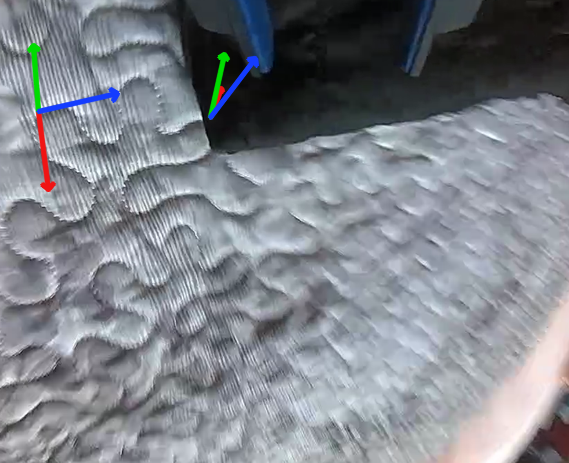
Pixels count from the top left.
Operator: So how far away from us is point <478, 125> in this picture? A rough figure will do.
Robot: Roughly 11 inches.
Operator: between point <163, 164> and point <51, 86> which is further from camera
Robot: Point <163, 164>.
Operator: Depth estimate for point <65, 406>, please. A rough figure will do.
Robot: Roughly 7 inches.
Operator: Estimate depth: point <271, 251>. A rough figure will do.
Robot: Roughly 8 inches.
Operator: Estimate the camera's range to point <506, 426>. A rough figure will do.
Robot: Roughly 31 inches.
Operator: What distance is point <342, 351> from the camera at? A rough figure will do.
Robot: Roughly 11 inches.
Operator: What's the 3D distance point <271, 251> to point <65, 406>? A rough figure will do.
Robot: Roughly 5 inches.
